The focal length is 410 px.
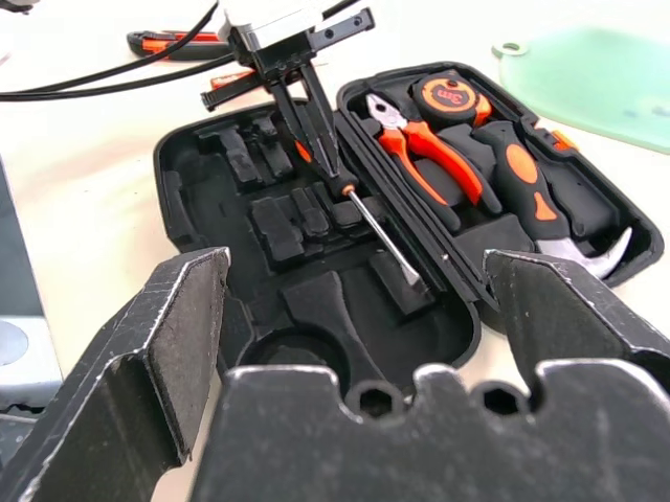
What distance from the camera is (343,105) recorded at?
0.34 meters

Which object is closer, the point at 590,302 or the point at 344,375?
the point at 590,302

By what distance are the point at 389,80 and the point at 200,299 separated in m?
0.33

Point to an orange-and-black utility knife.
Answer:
(166, 43)

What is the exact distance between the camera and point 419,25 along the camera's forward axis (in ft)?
1.59

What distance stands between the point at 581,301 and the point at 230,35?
0.26 m

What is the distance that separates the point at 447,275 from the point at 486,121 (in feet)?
0.58

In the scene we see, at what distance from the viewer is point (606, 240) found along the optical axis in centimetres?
27.8

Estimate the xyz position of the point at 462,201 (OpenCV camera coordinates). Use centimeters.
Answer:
(9.1, -3.3, 29.1)

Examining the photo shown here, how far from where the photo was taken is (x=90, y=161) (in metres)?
0.33

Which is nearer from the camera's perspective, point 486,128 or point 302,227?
point 302,227

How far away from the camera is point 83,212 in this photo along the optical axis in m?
0.30

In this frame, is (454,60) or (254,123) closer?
(254,123)

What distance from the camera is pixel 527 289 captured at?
0.277 feet

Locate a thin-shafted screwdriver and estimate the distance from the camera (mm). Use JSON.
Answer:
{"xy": [383, 240], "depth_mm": 262}

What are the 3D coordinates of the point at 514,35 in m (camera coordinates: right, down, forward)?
(0.209, -0.245, 0.476)

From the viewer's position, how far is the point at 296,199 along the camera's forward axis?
282 millimetres

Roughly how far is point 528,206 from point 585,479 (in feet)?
0.87

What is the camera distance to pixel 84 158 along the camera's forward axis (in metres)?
0.34
